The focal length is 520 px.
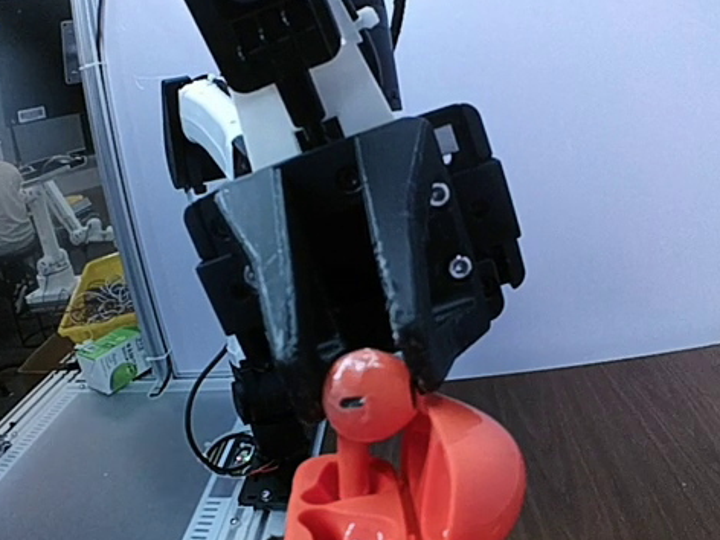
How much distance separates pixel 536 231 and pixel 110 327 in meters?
0.77

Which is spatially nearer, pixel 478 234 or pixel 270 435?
pixel 478 234

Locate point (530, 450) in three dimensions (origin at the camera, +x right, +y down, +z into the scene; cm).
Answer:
(19.9, 20.8, 55.6)

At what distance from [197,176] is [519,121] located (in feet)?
1.41

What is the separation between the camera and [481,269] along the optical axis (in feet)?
0.54

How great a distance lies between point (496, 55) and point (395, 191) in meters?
0.62

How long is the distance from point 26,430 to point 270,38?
2.732 ft

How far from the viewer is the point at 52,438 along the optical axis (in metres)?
0.67

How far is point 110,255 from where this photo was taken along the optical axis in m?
1.11

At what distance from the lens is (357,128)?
0.542ft

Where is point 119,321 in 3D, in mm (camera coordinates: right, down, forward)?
(-450, 95, 897)

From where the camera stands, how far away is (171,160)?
48.7cm

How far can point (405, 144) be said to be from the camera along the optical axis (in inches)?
4.92

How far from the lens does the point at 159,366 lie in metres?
0.81

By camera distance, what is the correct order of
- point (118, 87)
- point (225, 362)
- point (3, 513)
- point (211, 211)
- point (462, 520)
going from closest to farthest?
point (462, 520), point (211, 211), point (3, 513), point (118, 87), point (225, 362)

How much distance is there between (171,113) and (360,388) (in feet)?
1.47

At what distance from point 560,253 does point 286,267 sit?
690 mm

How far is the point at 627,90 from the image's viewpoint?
636mm

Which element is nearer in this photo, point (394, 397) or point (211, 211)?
point (394, 397)

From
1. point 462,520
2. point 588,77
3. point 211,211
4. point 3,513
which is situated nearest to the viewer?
point 462,520

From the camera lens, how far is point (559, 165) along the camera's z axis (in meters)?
0.68

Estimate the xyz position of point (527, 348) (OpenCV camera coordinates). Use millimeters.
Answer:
(259, 120, 768)

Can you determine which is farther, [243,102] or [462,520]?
[243,102]
